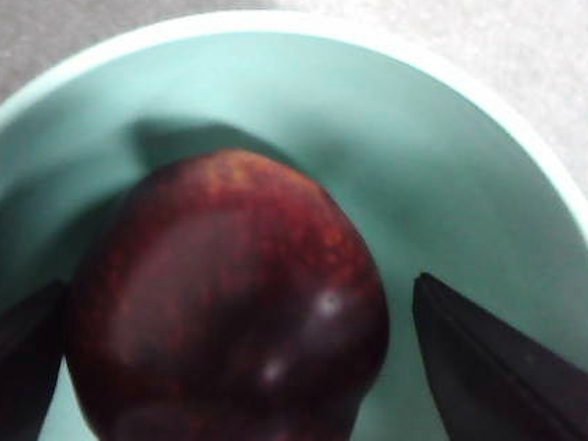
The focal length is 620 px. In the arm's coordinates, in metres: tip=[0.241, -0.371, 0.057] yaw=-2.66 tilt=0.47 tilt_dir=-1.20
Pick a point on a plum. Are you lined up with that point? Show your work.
Plum: pixel (227, 315)
Going straight down, the gripper lands at: (248, 295)
Offset right in the image ≈ -0.004 m
Offset up in the image ≈ 0.000 m
Image right, in the arm's axes = (cos(yaw), sin(yaw)) = (cos(-2.66), sin(-2.66)) = (-0.886, -0.463)
Image up, in the arm's axes = (-sin(yaw), cos(yaw)) = (0.463, -0.886)
Move = offset right × image right + offset up × image up = -0.004 × (-0.886, -0.463) + 0.000 × (0.463, -0.886) = (0.004, 0.002) m
Target = tip + move = (0.241, -0.371) + (0.004, 0.002) = (0.245, -0.369) m
Distance to move = √(0.004² + 0.002²) = 0.004 m
Lined up (within 0.02 m)? 0.004 < 0.02, so yes
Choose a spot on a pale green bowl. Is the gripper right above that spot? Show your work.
Pale green bowl: pixel (247, 24)
Going straight down, the gripper lands at: (248, 295)
Offset right in the image ≈ -0.002 m
Offset up in the image ≈ 0.046 m
Image right, in the arm's axes = (cos(yaw), sin(yaw)) = (cos(-2.66), sin(-2.66)) = (-0.886, -0.463)
Image up, in the arm's axes = (-sin(yaw), cos(yaw)) = (0.463, -0.886)
Move = offset right × image right + offset up × image up = -0.002 × (-0.886, -0.463) + 0.046 × (0.463, -0.886) = (0.023, -0.040) m
Target = tip + move = (0.241, -0.371) + (0.023, -0.040) = (0.264, -0.411) m
Distance to move = √(0.023² + (-0.040)²) = 0.046 m
Lined up (within 0.02 m)? 0.046 ≥ 0.02, so no
